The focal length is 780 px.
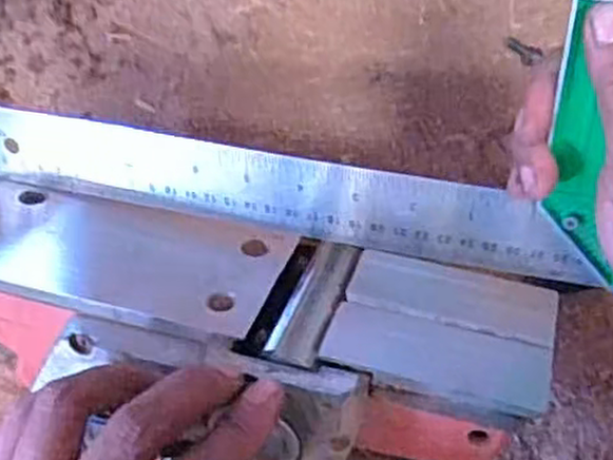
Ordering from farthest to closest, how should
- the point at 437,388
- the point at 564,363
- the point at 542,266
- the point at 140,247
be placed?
the point at 564,363
the point at 140,247
the point at 542,266
the point at 437,388

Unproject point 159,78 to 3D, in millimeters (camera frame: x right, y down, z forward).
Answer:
(-86, -89, 467)

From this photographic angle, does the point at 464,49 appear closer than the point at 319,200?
No

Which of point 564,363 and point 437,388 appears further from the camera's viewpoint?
point 564,363

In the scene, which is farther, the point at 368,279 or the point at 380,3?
the point at 380,3

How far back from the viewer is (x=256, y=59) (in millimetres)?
465

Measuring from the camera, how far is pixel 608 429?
1.463 ft

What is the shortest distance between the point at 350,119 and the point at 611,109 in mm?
218

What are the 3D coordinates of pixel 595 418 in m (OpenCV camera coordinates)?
(0.168, 0.110, 0.447)

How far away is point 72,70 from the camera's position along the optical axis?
0.471 meters

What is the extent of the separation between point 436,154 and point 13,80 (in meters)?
0.254

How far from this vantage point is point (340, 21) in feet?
1.520

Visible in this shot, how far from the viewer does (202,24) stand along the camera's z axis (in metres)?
0.468

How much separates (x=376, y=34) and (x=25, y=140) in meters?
0.205

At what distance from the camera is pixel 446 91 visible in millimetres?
456

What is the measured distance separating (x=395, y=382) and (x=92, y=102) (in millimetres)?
266

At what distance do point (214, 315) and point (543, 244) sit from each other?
140 mm

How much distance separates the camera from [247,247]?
362 mm

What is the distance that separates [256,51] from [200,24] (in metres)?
0.037

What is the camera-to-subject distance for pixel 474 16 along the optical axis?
458 mm

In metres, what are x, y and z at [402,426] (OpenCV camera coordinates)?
(0.039, 0.079, 0.314)

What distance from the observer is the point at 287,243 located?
368 mm

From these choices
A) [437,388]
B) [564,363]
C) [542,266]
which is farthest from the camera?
[564,363]
